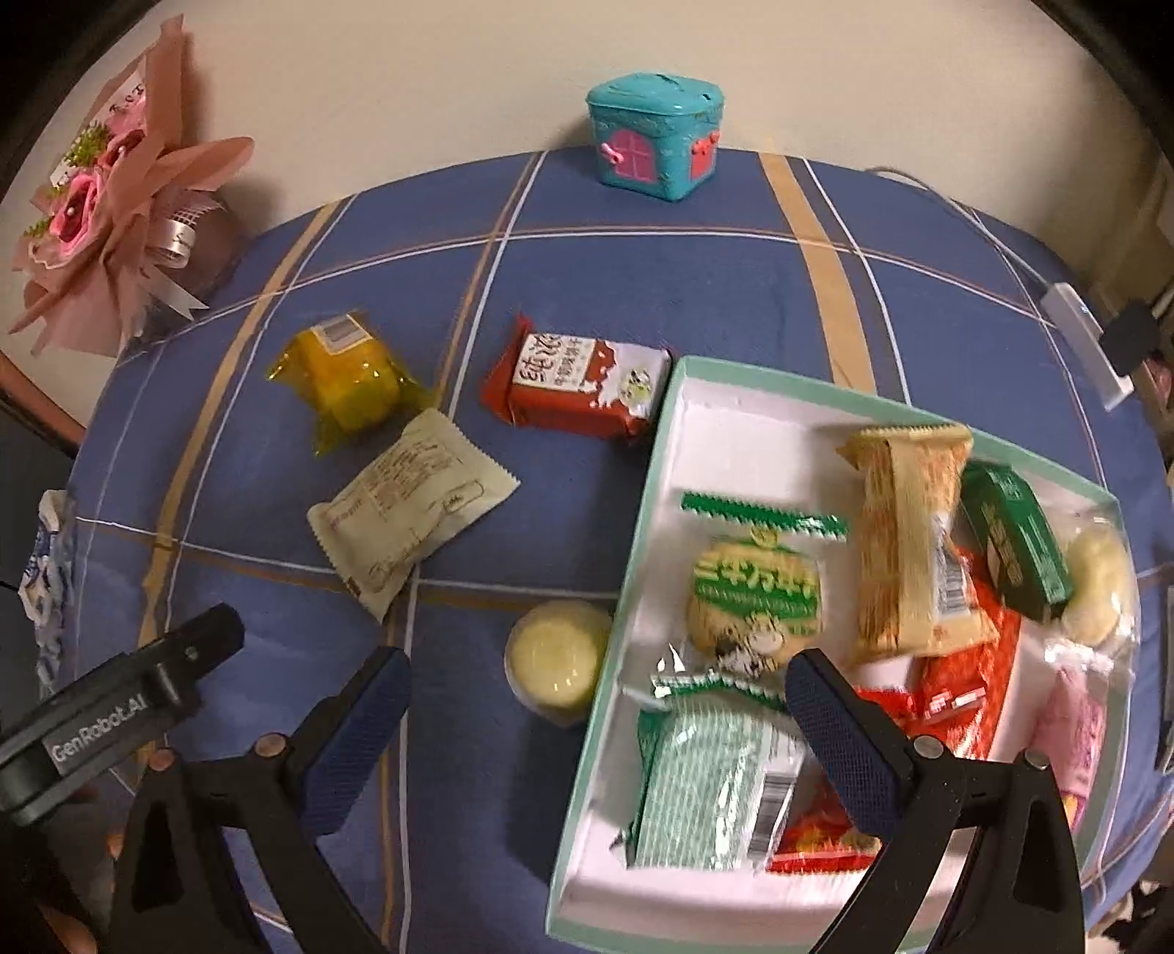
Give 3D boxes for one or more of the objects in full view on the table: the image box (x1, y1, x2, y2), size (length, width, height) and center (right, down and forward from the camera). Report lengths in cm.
- yellow snack packet: [839, 425, 997, 661], [9.1, 5.8, 4.4], [12.9, 2.2, 14.2] cm
- pale yellow round pastry: [506, 600, 612, 716], [3.8, 2.9, 3.4], [-0.9, 6.1, 14.7] cm
- red and white snack packet: [481, 315, 671, 437], [7.3, 4.6, 2.3], [-0.4, -3.8, 19.8] cm
- beige snack packet: [307, 409, 519, 622], [8.5, 6.2, 1.7], [-8.3, 1.1, 18.9] cm

